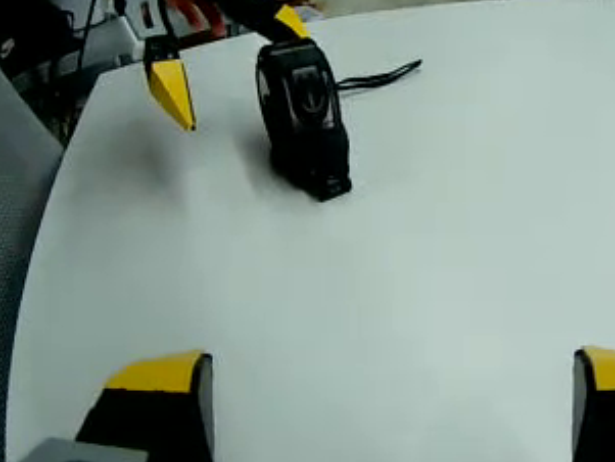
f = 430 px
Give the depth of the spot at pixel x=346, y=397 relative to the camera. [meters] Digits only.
0.18
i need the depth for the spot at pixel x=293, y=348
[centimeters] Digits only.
20
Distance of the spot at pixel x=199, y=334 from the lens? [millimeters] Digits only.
216
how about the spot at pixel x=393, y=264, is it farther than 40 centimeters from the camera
No.
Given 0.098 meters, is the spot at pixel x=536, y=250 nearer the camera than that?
No.
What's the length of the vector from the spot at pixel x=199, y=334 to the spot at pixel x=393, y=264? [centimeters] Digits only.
11
